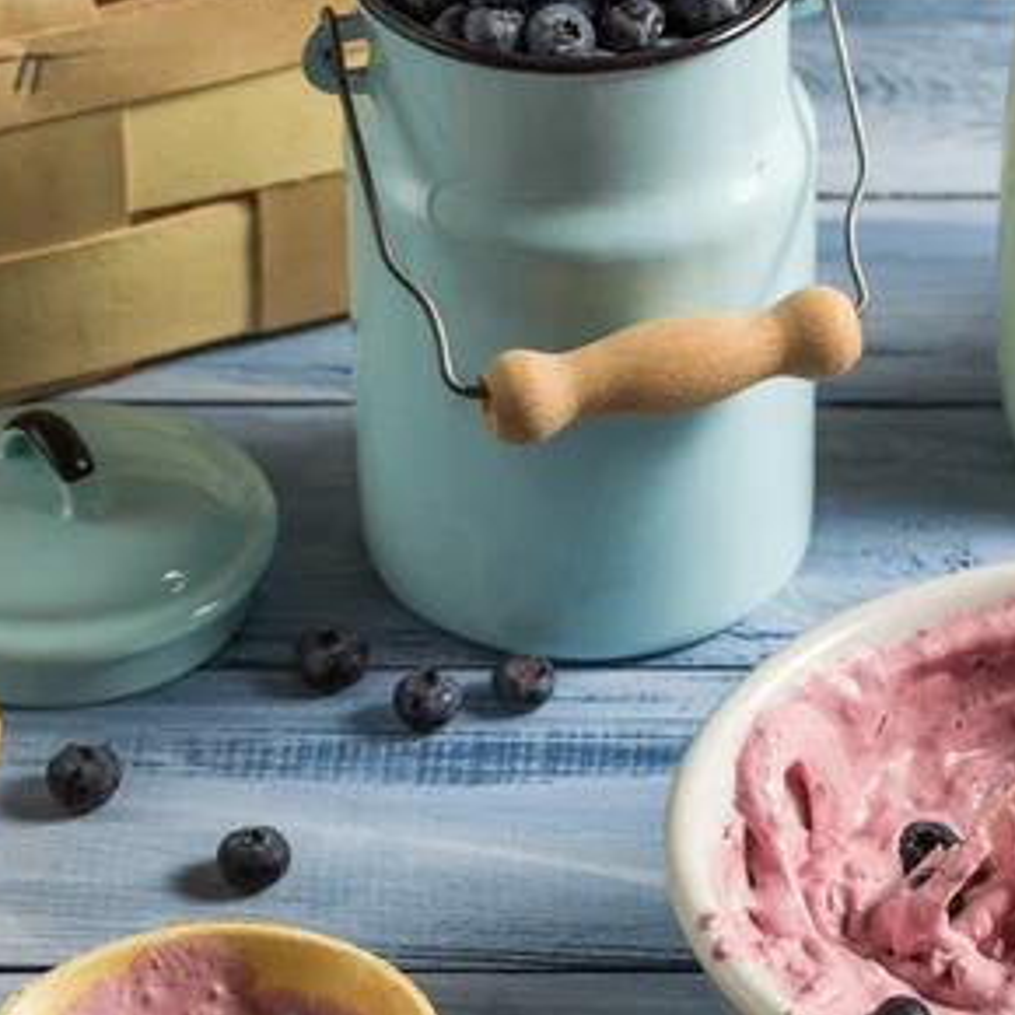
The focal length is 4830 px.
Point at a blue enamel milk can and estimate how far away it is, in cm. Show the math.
Location: (586, 320)
Edge pixels: (579, 656), (593, 61)
Apparent span = sqrt((593 - 579)**2 + (656 - 61)**2) = 595 px
Physical span ~ 13.1 cm
Distance from the camera = focal length * physical span / apparent span = 4830 * 13.1 / 595 = 106.3 cm
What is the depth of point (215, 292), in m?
1.19
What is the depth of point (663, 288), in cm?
105.8
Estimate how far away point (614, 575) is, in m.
1.10
